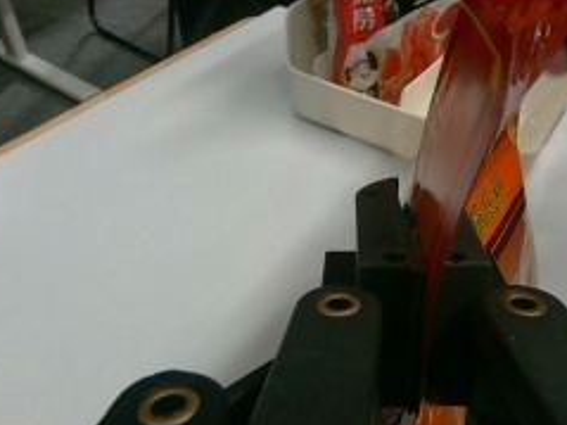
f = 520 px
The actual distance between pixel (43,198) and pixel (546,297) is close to 38.3 cm.
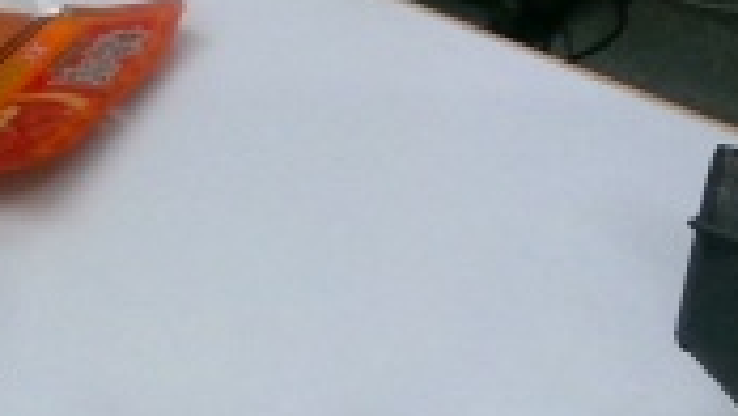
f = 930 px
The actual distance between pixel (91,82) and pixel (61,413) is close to 20.8 cm.
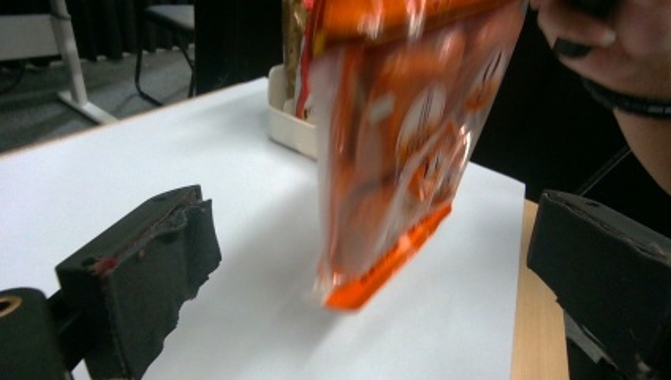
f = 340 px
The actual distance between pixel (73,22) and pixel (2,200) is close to 215.6 cm.
